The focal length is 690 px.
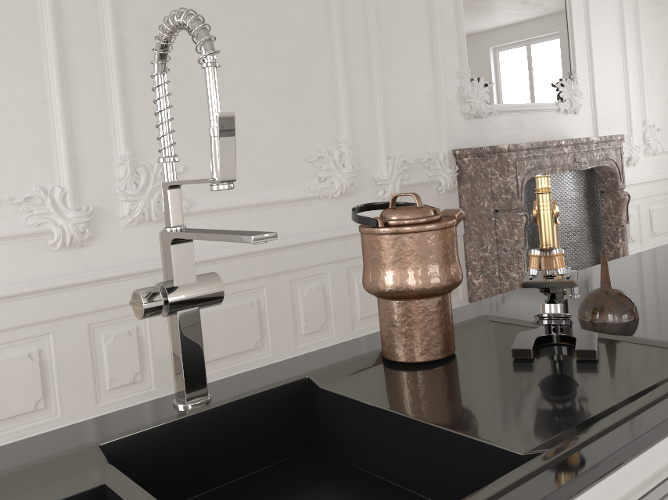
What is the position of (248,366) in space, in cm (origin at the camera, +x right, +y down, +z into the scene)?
(-47, 64, 391)

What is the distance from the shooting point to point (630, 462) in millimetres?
796

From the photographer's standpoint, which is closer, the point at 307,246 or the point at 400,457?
the point at 400,457

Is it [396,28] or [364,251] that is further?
[396,28]

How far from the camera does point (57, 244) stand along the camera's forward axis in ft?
10.5

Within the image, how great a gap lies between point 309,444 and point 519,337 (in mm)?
395

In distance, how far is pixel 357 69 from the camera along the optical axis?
14.1ft

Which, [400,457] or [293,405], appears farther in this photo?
[293,405]

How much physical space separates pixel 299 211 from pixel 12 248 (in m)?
1.58

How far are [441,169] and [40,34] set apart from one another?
270cm

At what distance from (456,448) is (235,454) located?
0.35m

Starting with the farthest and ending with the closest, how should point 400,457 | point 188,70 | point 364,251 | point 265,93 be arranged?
point 265,93
point 188,70
point 364,251
point 400,457

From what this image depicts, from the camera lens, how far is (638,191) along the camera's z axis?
21.2 feet

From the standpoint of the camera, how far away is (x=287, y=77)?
399 cm

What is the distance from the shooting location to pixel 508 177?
4.58 m

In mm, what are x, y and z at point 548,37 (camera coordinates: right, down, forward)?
(1777, -1753, 5564)

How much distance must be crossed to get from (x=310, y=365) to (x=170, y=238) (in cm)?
35

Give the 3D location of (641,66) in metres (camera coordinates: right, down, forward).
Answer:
(2.94, -1.75, 6.46)

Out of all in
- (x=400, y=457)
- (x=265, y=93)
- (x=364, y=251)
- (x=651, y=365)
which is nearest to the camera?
(x=400, y=457)

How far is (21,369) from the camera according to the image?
3165 millimetres

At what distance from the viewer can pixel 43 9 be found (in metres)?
3.13

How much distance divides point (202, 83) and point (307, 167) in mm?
811

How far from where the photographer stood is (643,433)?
82 cm
